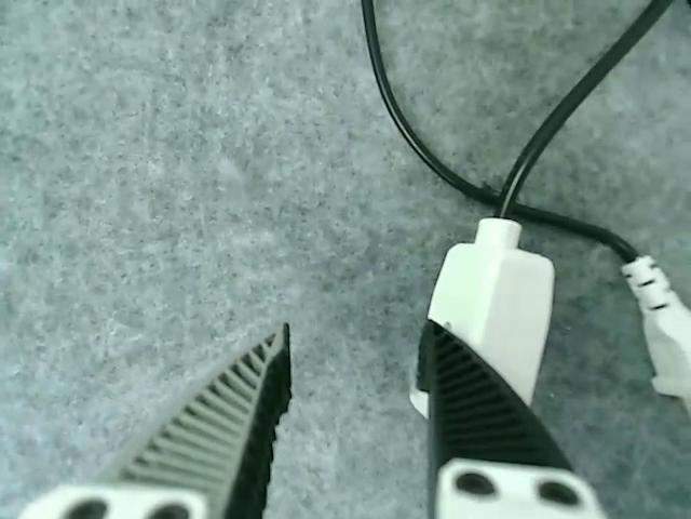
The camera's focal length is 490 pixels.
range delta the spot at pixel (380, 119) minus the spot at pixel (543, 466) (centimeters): 5.9
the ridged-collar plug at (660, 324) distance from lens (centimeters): 12.6
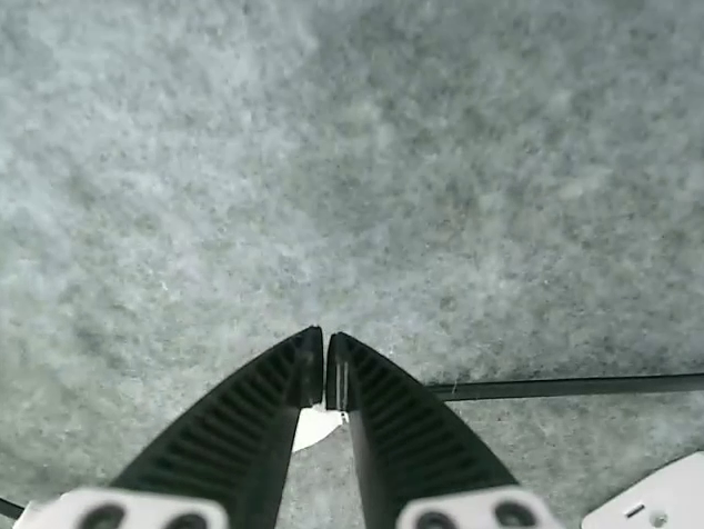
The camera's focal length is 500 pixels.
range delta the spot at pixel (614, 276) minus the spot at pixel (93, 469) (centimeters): -4.1
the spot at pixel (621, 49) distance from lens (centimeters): 11.4
